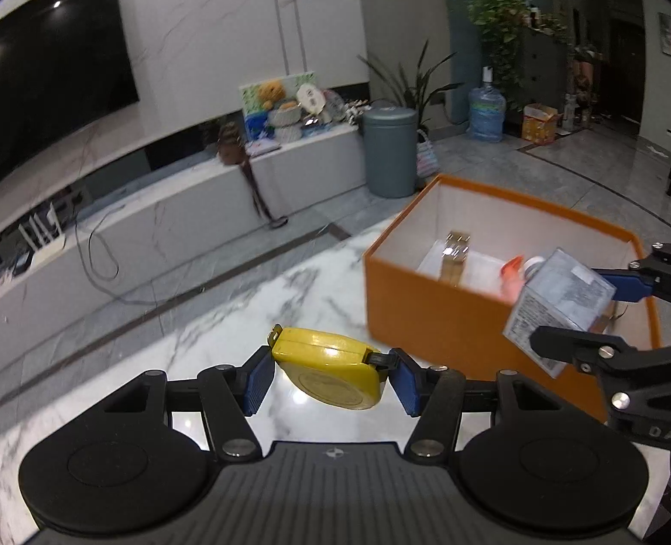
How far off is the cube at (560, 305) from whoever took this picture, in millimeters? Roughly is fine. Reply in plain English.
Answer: In this image, the depth of the cube at (560, 305) is roughly 129 millimetres.
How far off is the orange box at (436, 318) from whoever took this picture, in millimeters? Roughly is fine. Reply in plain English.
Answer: In this image, the depth of the orange box at (436, 318) is roughly 268 millimetres.
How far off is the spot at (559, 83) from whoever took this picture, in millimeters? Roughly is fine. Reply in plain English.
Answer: In this image, the depth of the spot at (559, 83) is roughly 2065 millimetres.
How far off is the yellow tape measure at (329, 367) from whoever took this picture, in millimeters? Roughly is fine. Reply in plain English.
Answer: In this image, the depth of the yellow tape measure at (329, 367) is roughly 118 millimetres.
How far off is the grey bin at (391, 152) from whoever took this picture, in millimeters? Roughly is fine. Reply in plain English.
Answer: In this image, the depth of the grey bin at (391, 152) is roughly 1310 millimetres.
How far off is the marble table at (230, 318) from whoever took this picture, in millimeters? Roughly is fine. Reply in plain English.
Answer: In this image, the depth of the marble table at (230, 318) is roughly 402 millimetres.
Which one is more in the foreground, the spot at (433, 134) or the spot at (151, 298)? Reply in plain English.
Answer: For the spot at (433, 134) versus the spot at (151, 298), closer to the camera is the spot at (151, 298).
